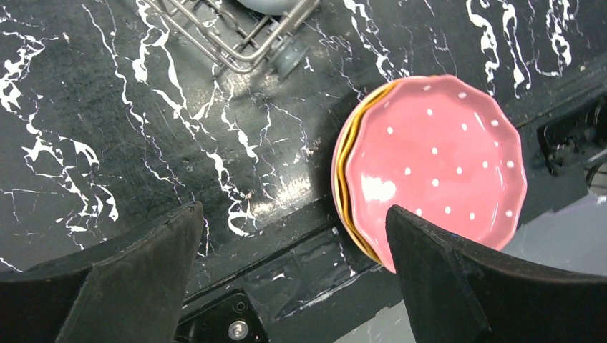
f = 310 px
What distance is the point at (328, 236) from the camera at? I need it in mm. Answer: 340
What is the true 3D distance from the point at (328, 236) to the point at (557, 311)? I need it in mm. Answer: 291
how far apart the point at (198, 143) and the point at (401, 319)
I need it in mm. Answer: 304
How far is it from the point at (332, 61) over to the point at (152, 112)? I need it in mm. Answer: 185
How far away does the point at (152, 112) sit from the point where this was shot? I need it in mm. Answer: 286
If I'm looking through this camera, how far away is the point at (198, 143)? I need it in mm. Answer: 298
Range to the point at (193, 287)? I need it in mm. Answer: 311
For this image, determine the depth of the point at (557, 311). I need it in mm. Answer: 53
